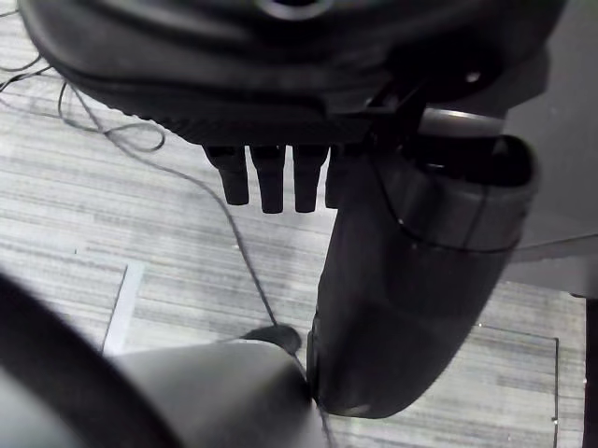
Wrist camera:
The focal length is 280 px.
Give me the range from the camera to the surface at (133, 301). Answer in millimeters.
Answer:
Approx. 607 millimeters
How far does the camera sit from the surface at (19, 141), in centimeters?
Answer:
Approx. 65.8 centimeters
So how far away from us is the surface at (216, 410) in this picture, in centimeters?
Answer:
Approx. 6.8 centimeters
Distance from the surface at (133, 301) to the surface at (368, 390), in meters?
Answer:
Approx. 0.670 meters
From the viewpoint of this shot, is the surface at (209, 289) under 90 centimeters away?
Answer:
Yep
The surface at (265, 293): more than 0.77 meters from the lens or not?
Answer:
Nope
